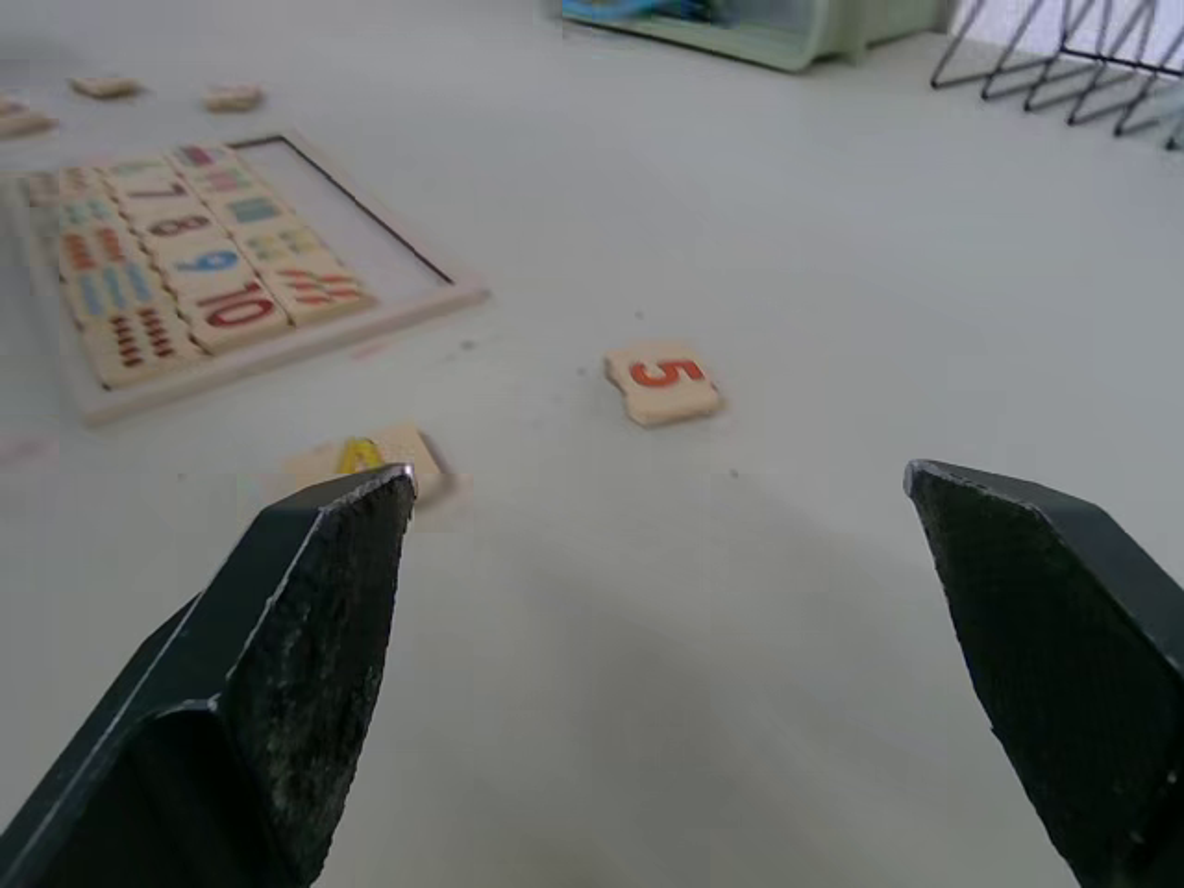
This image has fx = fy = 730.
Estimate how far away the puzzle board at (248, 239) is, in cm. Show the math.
Actual size ≈ 13.1 cm
Edge pixels: (38, 306), (374, 200)
Size in the image = √((374 − 38)² + (306 − 200)²) = 352 px
Distance = focal length × actual size ÷ size in the image = 730 × 13.1 ÷ 352 = 27.2 cm
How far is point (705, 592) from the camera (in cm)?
16.4
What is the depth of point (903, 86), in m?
0.49
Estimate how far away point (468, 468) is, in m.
0.19
